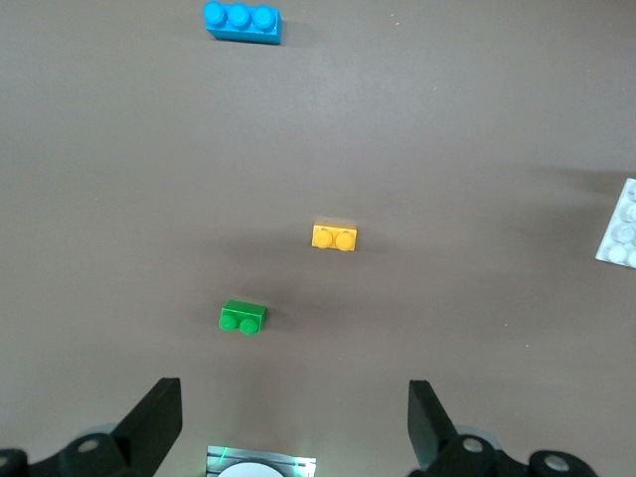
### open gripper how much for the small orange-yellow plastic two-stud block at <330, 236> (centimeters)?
Close to 3.5 centimeters.

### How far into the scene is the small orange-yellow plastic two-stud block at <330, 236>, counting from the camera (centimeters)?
Around 55.6 centimeters.

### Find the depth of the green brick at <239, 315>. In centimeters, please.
59.5 centimeters from the camera.

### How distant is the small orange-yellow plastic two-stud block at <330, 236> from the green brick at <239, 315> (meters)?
About 0.189 meters.

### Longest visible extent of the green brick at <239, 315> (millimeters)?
Best guess, 64 millimeters.

